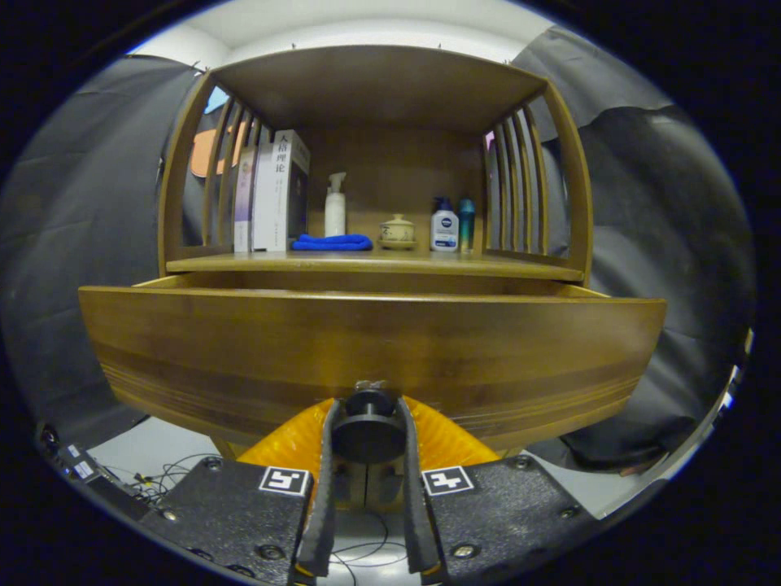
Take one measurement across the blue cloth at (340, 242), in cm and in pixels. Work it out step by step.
Actual size ≈ 15.8 cm
Opposite edges: (293, 242), (371, 242)
Size in the image = 371 - 293 = 78 px
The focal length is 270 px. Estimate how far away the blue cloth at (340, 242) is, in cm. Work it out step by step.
Distance = focal length × actual size / size in the image = 270 × 15.8 / 78 = 54.7 cm
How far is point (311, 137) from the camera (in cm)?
56.3
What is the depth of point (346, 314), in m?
0.129
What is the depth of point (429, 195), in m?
0.624
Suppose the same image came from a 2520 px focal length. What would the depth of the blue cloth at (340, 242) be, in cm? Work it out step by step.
Distance = focal length × actual size / size in the image = 2520 × 15.8 / 78 = 510.5 cm
